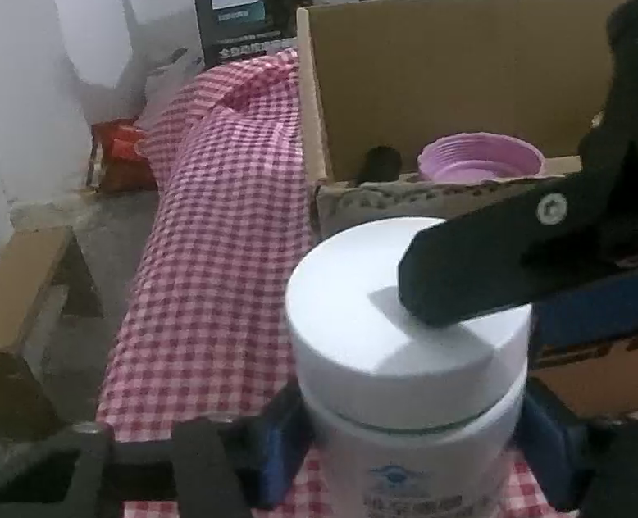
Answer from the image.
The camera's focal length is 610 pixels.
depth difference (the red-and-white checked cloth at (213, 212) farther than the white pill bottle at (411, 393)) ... 0.269 m.
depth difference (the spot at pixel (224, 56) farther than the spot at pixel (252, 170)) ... 0.758 m.
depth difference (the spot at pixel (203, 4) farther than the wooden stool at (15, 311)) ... 0.270 m.
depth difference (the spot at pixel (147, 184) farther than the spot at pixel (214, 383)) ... 1.101 m.
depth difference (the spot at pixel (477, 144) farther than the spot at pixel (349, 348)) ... 0.260 m.
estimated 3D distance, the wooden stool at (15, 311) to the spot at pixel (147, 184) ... 0.595 m.
